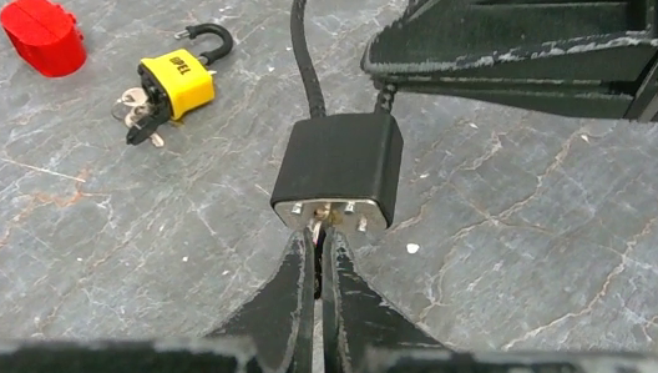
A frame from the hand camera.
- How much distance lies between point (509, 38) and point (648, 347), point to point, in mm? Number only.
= 227
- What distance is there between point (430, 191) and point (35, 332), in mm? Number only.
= 246
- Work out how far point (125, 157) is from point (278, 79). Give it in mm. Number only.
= 124
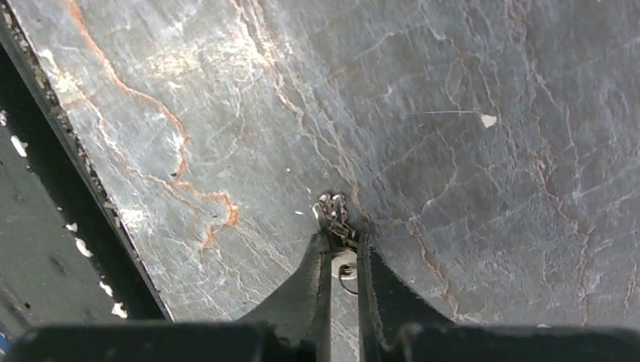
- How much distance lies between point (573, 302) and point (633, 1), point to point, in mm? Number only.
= 108
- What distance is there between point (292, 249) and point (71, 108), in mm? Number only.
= 81
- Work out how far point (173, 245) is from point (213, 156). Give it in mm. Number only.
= 42
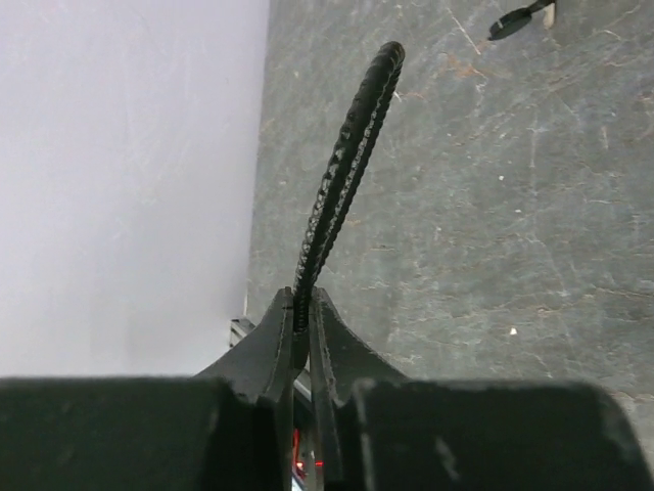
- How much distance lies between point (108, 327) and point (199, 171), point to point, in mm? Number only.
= 305
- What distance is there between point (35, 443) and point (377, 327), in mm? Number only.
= 380
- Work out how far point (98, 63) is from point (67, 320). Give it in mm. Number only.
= 412
